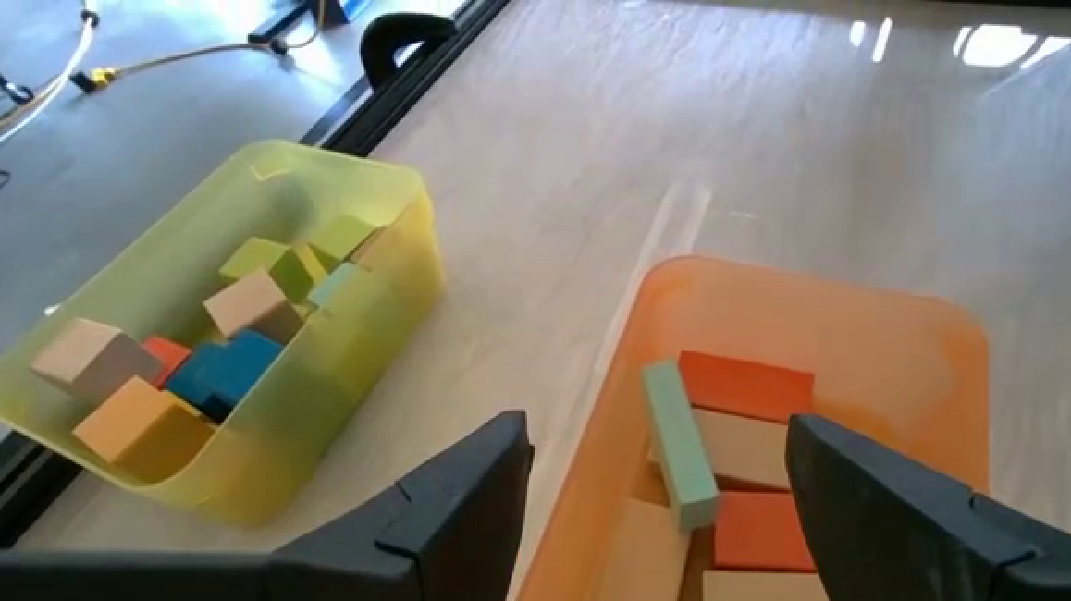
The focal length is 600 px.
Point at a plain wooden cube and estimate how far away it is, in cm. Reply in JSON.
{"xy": [93, 357], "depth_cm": 26.1}
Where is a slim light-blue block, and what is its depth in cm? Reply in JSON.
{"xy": [677, 442], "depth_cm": 22.3}
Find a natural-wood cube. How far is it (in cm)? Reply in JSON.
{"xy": [143, 433], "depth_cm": 23.5}
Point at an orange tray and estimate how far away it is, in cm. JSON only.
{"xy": [890, 348], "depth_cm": 24.4}
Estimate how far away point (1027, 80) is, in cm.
39.9
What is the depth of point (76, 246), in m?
1.802
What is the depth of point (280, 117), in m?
2.103
